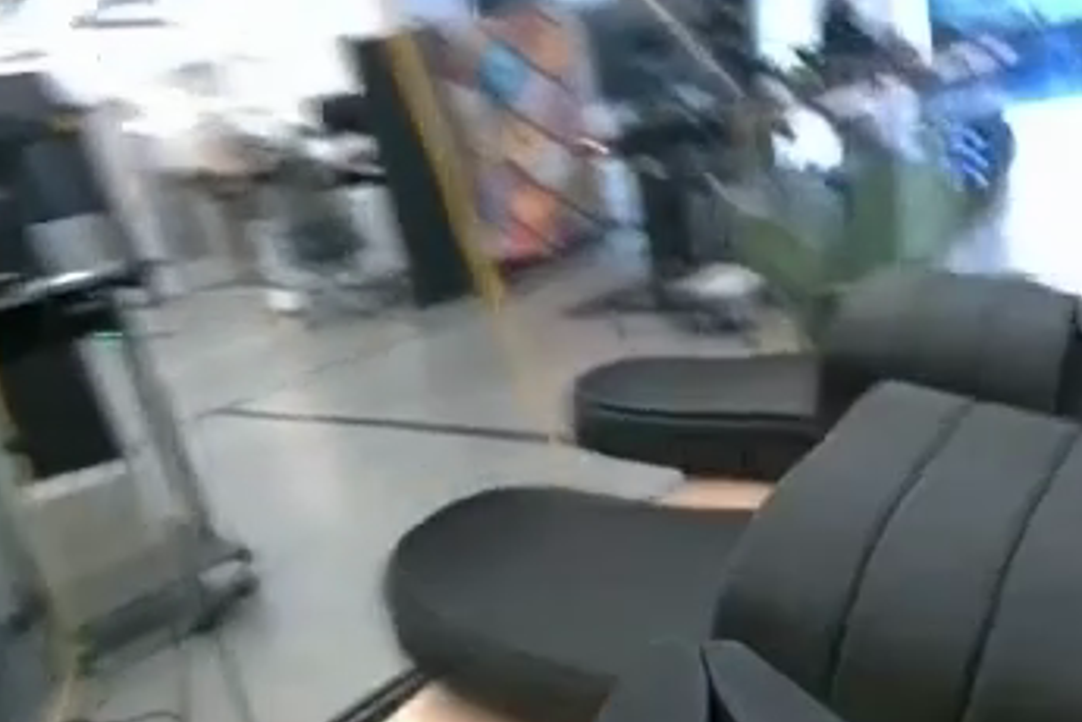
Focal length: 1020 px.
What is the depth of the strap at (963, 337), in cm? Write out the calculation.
Physical size ≈ 7.8 cm
Endpoints: (823, 344), (1077, 333)
Apparent size = sqrt((1077 - 823)^2 + (344 - 333)^2) = 254 px
Distance from the camera = focal length * physical size / apparent size = 1020 * 7.8 / 254 = 31.3 cm
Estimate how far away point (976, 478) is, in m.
0.218
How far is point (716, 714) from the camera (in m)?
0.087
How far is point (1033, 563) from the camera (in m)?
0.192
